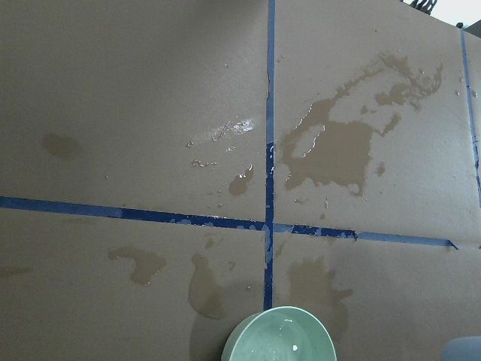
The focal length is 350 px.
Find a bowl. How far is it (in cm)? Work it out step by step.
Position in the image: (279, 334)
Edge pixels: (231, 333), (328, 333)
Size in the image = 328 − 231 = 97 px
Physical size ≈ 9.9 cm
Distance = focal length × physical size ÷ size in the image = 350 × 9.9 ÷ 97 = 35.7 cm
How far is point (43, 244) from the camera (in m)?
0.31
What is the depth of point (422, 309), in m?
0.47
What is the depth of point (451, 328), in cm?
48.4
